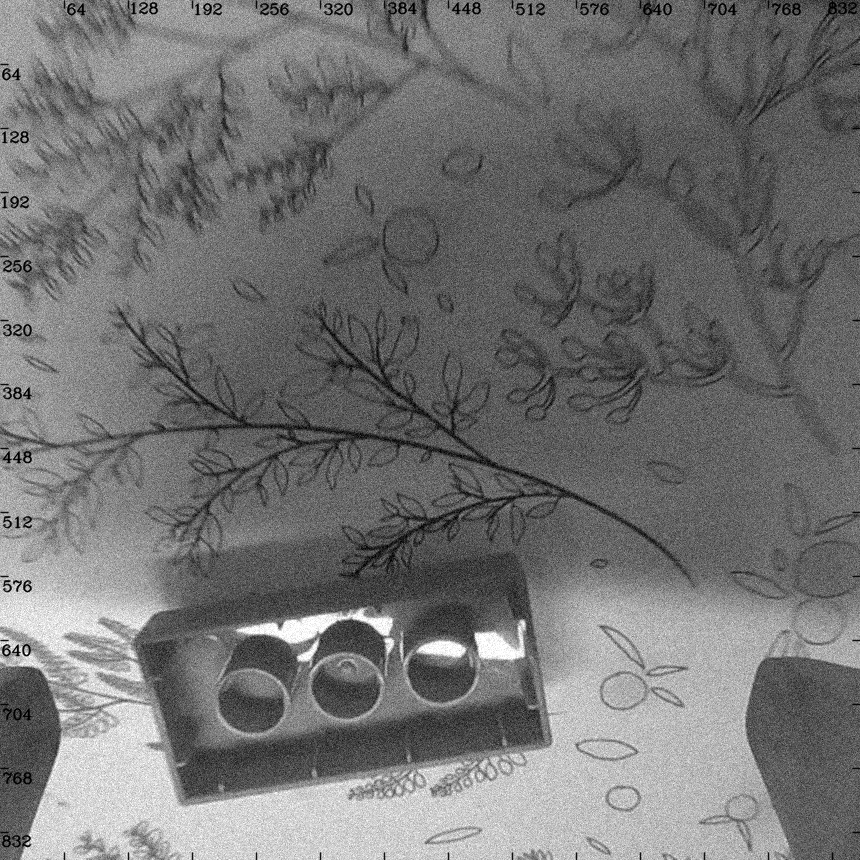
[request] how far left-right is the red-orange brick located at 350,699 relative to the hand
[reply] Left: 0.8 cm
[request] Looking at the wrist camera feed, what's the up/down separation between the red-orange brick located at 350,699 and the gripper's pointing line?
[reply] Down: 2.0 cm
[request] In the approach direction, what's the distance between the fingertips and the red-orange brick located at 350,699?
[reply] 1.9 cm
